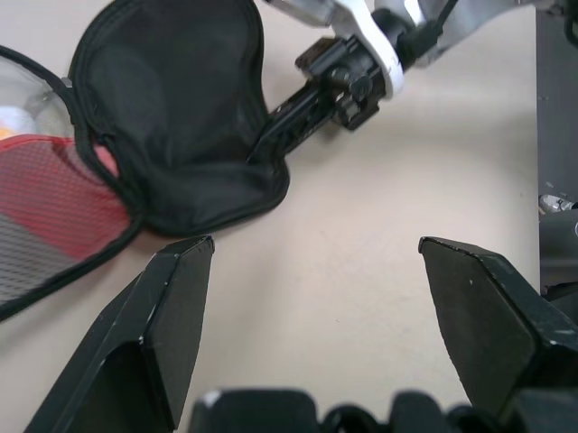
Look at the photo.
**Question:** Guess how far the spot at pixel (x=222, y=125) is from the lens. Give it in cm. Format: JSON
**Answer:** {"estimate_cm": 28.0}

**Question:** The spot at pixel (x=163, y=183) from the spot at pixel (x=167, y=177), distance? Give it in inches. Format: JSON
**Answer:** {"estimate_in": 0.2}

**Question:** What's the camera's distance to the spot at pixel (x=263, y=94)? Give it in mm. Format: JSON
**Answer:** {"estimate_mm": 306}

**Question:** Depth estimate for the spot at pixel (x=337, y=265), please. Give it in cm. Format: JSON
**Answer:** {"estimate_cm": 24.9}

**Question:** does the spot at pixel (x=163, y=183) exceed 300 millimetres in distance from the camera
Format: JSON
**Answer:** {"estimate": false}

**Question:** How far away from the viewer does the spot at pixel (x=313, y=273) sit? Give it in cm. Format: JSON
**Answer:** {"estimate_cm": 24.5}

